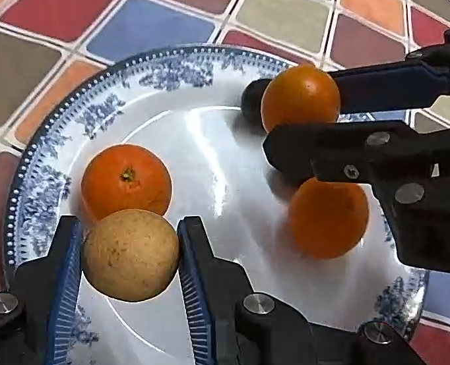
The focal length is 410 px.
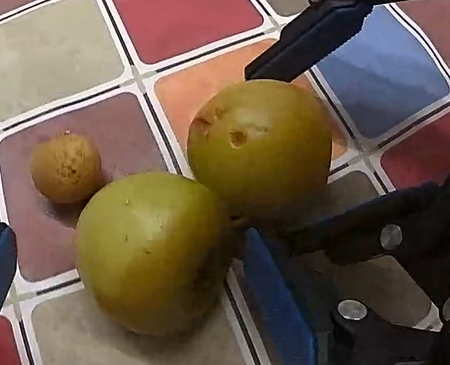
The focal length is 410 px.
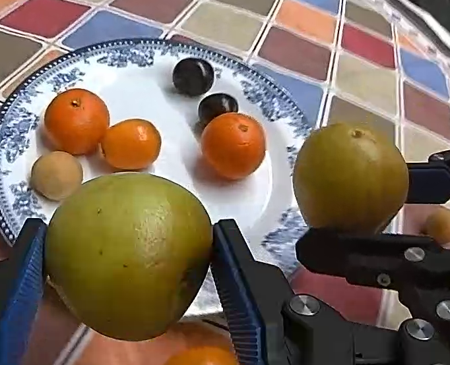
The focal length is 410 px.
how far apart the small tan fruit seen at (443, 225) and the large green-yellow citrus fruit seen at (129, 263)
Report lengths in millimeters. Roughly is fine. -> Measured in 3D, the distance from the small tan fruit seen at (443, 225) to the large green-yellow citrus fruit seen at (129, 263) is 239 millimetres.
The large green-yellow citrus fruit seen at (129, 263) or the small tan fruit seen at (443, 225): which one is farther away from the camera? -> Of the large green-yellow citrus fruit seen at (129, 263) and the small tan fruit seen at (443, 225), the camera is farther from the small tan fruit.
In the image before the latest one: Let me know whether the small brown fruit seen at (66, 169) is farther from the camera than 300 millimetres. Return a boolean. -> False
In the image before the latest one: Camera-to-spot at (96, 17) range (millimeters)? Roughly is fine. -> As far as I can tell, the spot at (96, 17) is 191 millimetres from the camera.
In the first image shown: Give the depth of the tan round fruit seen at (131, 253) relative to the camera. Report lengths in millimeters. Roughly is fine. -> The tan round fruit seen at (131, 253) lies at roughly 100 millimetres from the camera.
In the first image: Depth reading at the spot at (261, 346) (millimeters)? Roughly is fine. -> The distance from the camera to the spot at (261, 346) comes out to 75 millimetres.
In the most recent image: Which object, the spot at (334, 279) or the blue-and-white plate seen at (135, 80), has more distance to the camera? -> Of the pair the spot at (334, 279) and the blue-and-white plate seen at (135, 80), the one farther out is the blue-and-white plate seen at (135, 80).
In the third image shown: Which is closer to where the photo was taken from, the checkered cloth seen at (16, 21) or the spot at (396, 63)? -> The checkered cloth seen at (16, 21) and the spot at (396, 63) differ in depth, and the closer of them is the checkered cloth seen at (16, 21).
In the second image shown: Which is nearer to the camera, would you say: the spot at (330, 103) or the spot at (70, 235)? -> Looking at the spot at (330, 103) and the spot at (70, 235), what sits nearer the lens is the spot at (70, 235).
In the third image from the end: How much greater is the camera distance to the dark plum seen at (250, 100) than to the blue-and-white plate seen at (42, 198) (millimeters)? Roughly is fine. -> The extra depth of the dark plum seen at (250, 100) over the blue-and-white plate seen at (42, 198) is 43 millimetres.
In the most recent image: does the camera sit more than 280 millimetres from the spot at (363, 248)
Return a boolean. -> False
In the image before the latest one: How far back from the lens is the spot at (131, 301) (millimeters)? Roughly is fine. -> The estimated depth of the spot at (131, 301) from the camera is 104 millimetres.
